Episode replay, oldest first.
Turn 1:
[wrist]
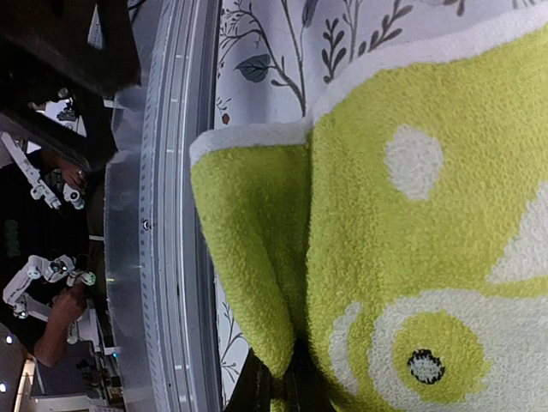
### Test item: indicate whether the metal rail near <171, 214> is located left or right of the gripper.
left

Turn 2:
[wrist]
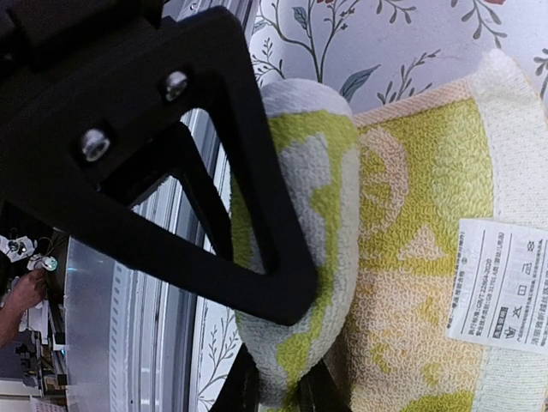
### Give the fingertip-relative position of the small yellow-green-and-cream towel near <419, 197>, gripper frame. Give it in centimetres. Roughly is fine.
right: 5 centimeters; up: 5 centimeters; forward: 2 centimeters

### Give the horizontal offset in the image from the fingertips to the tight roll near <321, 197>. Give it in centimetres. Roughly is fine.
right: 1 centimeter

